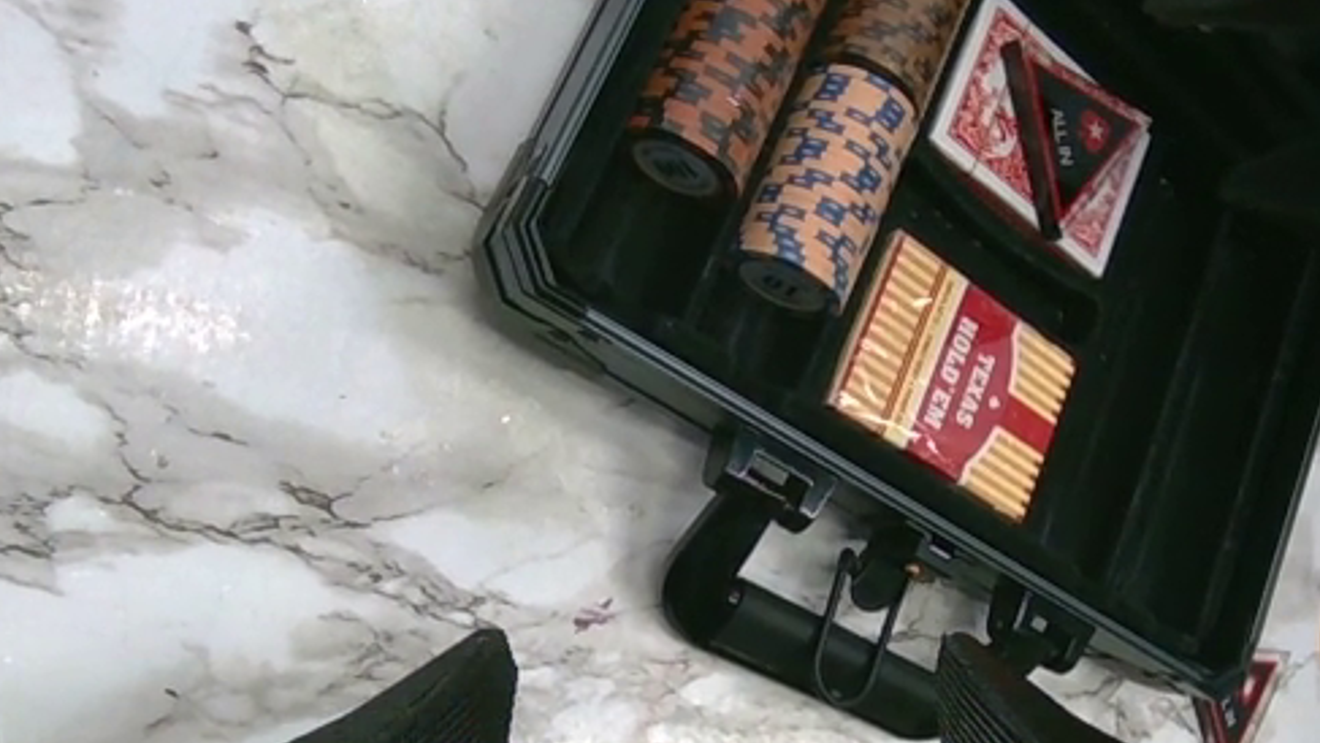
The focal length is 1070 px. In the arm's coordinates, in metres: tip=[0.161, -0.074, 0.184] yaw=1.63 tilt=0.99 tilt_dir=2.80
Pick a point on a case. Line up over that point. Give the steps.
Case: pixel (1137, 562)
Spot straight below the gripper: (428, 590)
Error right in the picture ≈ 0.278 m
Error up in the picture ≈ 0.005 m
Picture right, in the arm's axes = (cos(yaw), sin(yaw)) = (cos(1.63), sin(1.63)) = (-0.059, 0.998)
Picture up, in the arm's axes = (-sin(yaw), cos(yaw)) = (-0.998, -0.059)
Move = error right × picture right + error up × picture up = 0.278 × (-0.059, 0.998) + 0.005 × (-0.998, -0.059) = (-0.021, 0.277) m
Goal = tip + move = (0.161, -0.074) + (-0.021, 0.277) = (0.140, 0.203) m
Distance to move = √((-0.021)² + 0.277²) = 0.278 m
Lined up before moving (within 0.02 m)? 0.278 ≥ 0.02, so no
